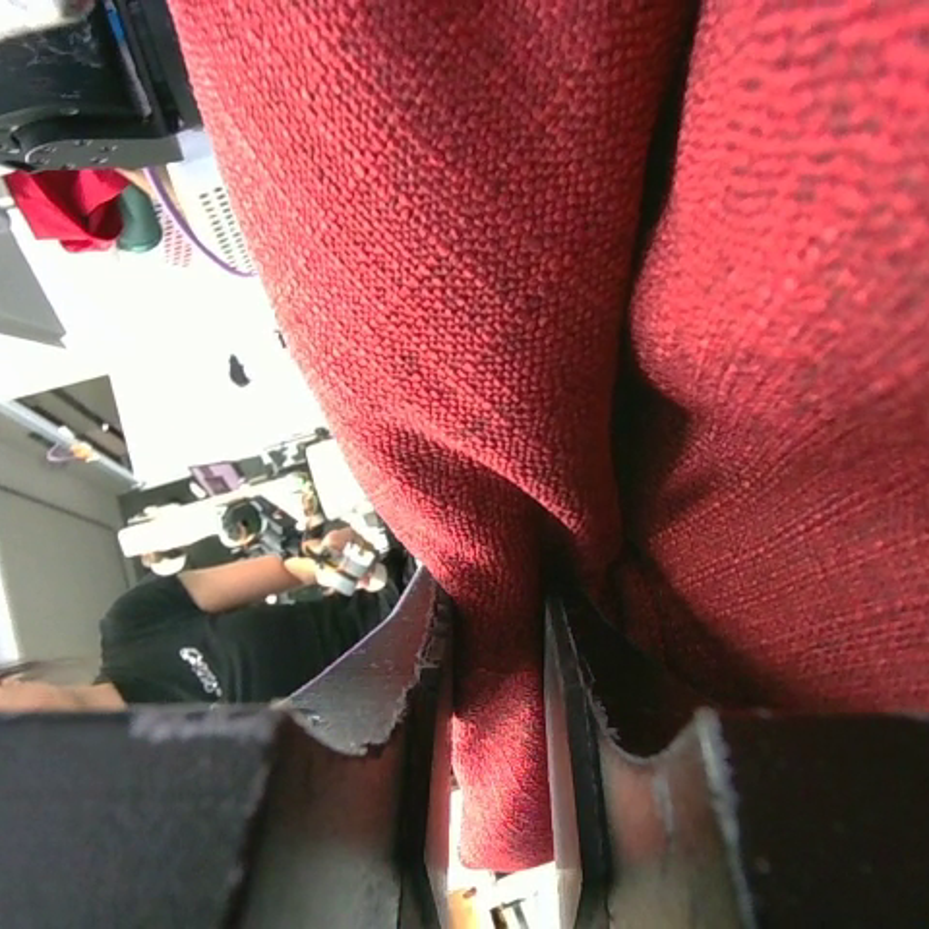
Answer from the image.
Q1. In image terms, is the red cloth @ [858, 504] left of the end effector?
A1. no

